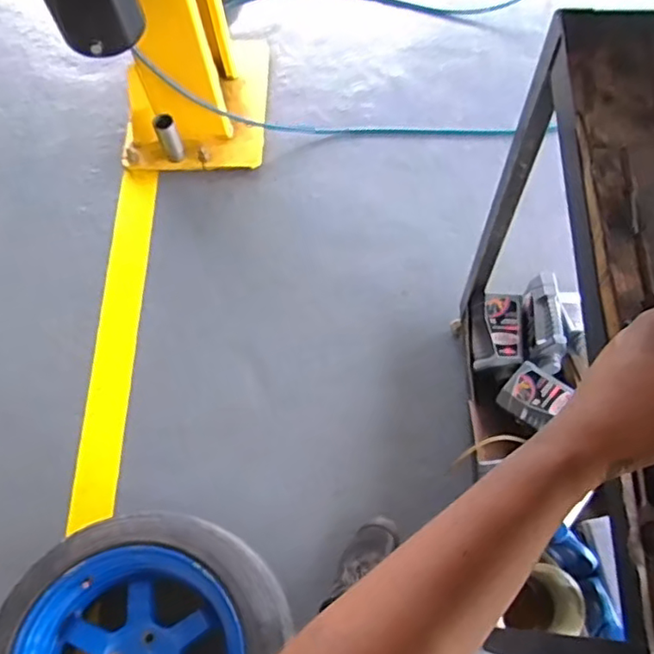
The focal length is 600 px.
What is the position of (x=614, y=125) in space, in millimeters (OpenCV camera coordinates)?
(356, -242, 756)

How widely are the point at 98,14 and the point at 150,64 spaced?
37.1 centimetres

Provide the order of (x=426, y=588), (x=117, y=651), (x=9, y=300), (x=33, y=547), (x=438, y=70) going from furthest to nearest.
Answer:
(x=438, y=70)
(x=9, y=300)
(x=33, y=547)
(x=117, y=651)
(x=426, y=588)

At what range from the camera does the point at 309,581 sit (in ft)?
4.008

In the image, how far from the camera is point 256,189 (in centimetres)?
173.4

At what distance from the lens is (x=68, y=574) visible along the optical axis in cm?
108.5

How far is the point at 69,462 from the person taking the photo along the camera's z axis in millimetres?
1474

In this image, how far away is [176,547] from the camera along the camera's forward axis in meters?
1.091

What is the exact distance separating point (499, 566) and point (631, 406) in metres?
0.111

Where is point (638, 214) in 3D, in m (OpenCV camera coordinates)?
(0.361, -0.125, 0.695)

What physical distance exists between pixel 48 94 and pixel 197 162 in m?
0.508

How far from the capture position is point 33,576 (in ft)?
3.638

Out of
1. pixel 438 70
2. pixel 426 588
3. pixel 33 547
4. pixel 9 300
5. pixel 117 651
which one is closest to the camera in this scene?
pixel 426 588

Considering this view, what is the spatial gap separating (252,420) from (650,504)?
1.017 meters

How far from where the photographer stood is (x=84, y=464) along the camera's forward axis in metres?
1.415

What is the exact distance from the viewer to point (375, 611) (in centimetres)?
29.4

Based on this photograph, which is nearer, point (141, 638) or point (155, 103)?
point (141, 638)

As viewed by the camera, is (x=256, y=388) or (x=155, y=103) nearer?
(x=256, y=388)

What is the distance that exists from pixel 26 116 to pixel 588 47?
1600mm

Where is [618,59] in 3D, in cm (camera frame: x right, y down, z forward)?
(37.2, -33.2, 79.0)

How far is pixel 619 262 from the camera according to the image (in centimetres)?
67.3

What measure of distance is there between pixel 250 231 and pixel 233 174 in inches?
7.17

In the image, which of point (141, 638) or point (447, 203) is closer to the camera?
point (141, 638)
